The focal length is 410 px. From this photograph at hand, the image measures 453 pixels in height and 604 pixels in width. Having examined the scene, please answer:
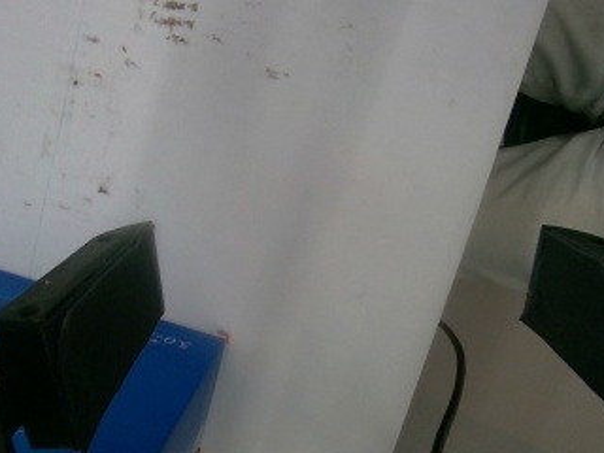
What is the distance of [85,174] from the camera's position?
289mm

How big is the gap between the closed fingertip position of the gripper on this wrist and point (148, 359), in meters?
0.18

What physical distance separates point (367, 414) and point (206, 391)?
0.12 meters

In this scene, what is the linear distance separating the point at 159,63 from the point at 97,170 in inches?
3.42

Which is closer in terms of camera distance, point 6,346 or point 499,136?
point 6,346

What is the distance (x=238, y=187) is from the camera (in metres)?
0.29

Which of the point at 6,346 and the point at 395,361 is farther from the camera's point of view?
the point at 395,361

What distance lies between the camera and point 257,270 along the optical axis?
0.29 m

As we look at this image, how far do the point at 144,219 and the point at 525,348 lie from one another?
97.8 cm

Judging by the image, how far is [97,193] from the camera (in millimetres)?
290

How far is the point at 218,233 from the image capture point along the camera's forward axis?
0.950 feet

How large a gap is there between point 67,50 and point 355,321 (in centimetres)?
27.6

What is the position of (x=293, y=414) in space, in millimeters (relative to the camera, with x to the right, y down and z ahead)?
(-6, 139, 301)

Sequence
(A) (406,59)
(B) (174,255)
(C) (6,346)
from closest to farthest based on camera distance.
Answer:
(C) (6,346), (A) (406,59), (B) (174,255)

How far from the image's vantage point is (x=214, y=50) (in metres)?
0.28

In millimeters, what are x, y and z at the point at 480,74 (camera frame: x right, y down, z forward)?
(119, -101, 271)

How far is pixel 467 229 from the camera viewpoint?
28.3cm

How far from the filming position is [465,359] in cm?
97.6

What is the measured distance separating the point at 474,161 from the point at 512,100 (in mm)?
46

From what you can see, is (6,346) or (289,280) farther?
(289,280)

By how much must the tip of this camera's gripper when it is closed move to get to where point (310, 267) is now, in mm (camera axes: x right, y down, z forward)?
(-4, 21, 176)

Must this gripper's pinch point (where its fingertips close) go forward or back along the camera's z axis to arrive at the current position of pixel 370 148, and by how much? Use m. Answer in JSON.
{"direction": "forward", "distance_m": 0.166}

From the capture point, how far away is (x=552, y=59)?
417mm

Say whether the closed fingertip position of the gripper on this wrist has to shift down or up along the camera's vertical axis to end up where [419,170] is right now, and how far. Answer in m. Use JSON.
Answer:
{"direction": "up", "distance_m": 0.046}

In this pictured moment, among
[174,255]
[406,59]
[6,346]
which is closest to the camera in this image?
[6,346]

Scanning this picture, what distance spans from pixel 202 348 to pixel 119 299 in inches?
8.36

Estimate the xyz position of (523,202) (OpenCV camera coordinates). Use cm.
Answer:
(22.0, -2.3, 40.4)
